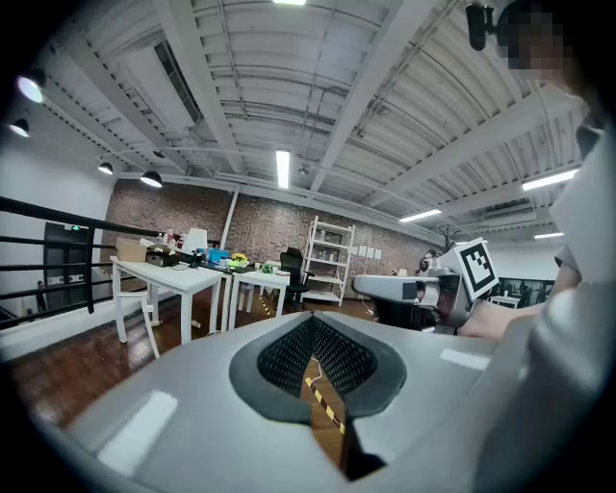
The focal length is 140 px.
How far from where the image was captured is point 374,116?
1.49 meters

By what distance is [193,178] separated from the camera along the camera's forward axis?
328.1 centimetres

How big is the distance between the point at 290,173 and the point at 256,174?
1027 millimetres

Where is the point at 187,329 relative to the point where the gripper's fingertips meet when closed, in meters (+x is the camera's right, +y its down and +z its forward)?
(-0.800, 0.523, 0.590)

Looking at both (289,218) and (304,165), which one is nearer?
(304,165)

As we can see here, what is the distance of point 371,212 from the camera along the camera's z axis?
3921mm

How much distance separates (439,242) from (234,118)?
7469 mm

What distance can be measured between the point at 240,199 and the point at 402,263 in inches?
215.30

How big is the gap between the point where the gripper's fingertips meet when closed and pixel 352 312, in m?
3.45

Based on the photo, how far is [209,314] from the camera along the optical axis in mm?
1687

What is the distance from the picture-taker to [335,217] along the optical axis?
13.514 ft

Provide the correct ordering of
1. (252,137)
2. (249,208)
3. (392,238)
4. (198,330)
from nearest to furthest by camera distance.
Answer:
(198,330) → (252,137) → (249,208) → (392,238)

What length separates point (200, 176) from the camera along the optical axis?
3.52 meters

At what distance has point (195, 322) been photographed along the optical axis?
1315 millimetres

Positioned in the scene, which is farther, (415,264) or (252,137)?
(415,264)

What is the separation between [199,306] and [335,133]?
311.5 centimetres

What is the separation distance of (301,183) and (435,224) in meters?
4.92

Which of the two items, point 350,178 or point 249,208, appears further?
point 249,208

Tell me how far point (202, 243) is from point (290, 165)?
2.67 m

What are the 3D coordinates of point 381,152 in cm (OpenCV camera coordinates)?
(125.6, -153.7, 212.4)

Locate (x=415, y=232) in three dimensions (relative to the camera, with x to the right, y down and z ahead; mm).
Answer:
(3862, -336, 4582)

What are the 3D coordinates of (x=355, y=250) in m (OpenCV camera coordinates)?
(1.380, 0.265, 4.149)

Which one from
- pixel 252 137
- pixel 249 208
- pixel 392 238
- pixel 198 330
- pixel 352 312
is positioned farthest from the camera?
pixel 392 238

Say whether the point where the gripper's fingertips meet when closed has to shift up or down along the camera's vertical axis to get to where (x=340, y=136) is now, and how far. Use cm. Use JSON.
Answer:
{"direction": "up", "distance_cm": 143.4}

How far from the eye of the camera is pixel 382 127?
1.62 metres

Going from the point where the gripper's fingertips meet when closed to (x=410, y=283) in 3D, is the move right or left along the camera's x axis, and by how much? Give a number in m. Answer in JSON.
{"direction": "right", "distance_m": 0.107}

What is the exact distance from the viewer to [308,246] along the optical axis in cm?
388.8
